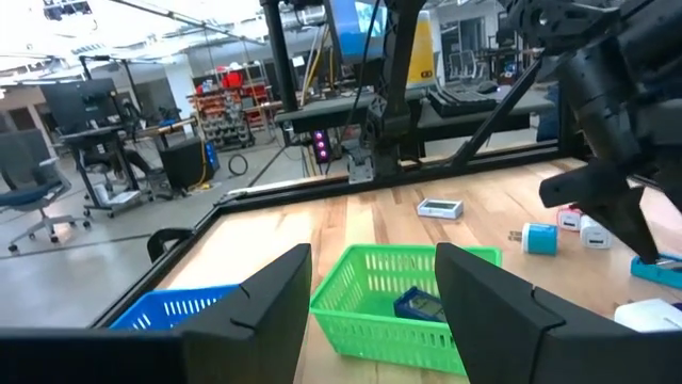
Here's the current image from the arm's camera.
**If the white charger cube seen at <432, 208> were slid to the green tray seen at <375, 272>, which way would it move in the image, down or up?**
down

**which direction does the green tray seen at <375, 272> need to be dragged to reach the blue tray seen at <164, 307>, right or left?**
left

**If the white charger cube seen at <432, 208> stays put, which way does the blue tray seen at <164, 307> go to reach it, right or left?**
right

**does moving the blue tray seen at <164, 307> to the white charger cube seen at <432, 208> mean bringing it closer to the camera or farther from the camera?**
farther

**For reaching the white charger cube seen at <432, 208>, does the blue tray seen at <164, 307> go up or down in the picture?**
up

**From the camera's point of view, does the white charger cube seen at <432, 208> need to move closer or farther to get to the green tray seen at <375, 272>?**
closer

